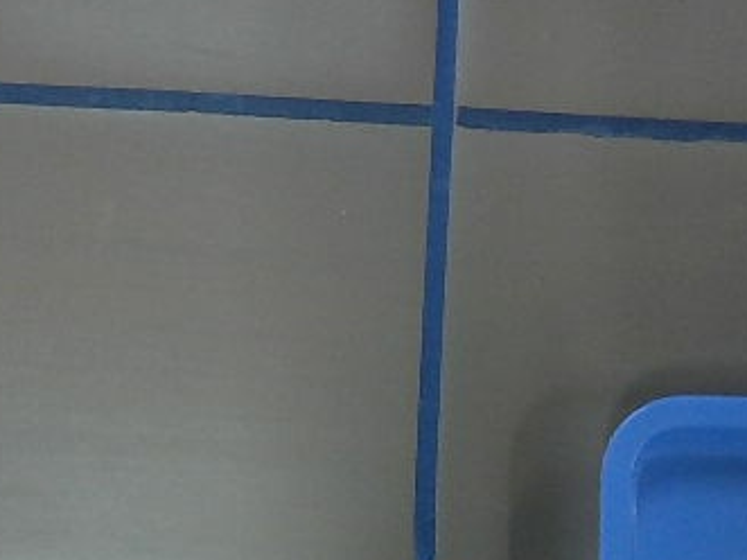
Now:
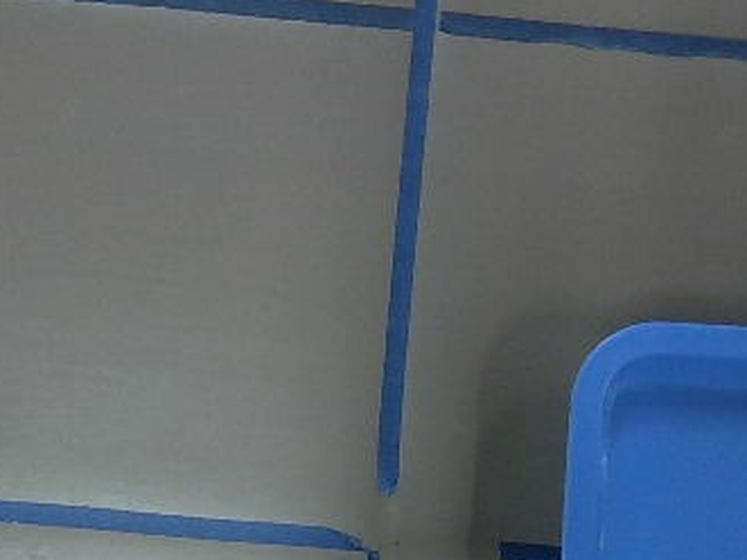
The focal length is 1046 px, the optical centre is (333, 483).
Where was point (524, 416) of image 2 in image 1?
[555, 490]
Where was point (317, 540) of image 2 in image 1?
out of view
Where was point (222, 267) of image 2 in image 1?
[257, 357]
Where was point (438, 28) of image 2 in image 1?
[456, 122]
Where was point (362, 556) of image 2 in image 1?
out of view
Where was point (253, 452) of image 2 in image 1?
[294, 535]
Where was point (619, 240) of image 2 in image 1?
[638, 317]
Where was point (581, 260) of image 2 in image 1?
[602, 338]
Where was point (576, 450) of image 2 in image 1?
[609, 522]
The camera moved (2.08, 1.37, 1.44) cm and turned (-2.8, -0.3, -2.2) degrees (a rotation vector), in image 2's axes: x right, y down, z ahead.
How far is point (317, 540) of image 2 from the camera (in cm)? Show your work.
In image 1: out of view, so can't triangulate
Depth ≈ 49.0 cm
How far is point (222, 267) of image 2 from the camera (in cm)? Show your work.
In image 1: (257, 357)
Lens distortion: small
With the camera's turn undone = (257, 357) rotated by (2.8, 0.3, 2.2) degrees = (268, 302)
Parallax in x = 268 - 222 = 46 px
Pixels from centre = 268 - 333 = -65 px
Depth = (focal length × move right - pixels from centre × move ahead) / parallax = (1046 × 2.08 - (-65) × 1.44) / 46 = (2175.68 - (-93.6)) / 46 = 2269.28 / 46 = 49.3 cm
